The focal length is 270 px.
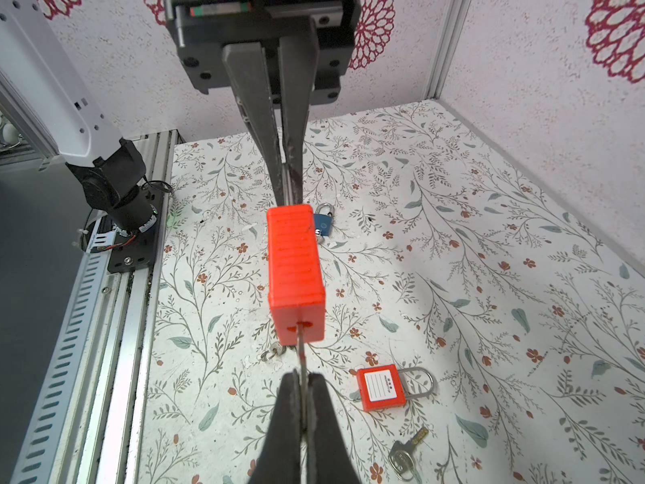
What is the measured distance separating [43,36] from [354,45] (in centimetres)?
35.5

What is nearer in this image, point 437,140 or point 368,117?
point 437,140

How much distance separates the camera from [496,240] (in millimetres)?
468

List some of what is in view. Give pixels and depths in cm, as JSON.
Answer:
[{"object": "loose key", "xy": [406, 450], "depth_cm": 29.5}, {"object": "smaller red padlock", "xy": [381, 387], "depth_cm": 31.3}]

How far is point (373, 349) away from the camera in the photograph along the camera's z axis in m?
0.359

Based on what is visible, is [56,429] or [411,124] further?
[411,124]

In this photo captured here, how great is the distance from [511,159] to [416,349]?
0.490 meters

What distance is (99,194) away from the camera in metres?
0.373

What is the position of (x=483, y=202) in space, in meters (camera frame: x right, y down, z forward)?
(0.296, -0.070, 0.522)

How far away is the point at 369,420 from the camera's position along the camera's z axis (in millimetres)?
311

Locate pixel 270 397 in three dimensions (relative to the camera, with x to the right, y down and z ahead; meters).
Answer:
(-0.063, 0.172, 0.321)

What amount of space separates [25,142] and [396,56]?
0.979 meters

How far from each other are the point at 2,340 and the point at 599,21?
1.004m

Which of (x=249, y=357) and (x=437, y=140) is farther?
(x=437, y=140)

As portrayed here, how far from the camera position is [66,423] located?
29.7 centimetres

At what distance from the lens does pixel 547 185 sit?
1.879 ft

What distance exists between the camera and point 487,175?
0.567m

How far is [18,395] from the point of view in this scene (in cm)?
31.2
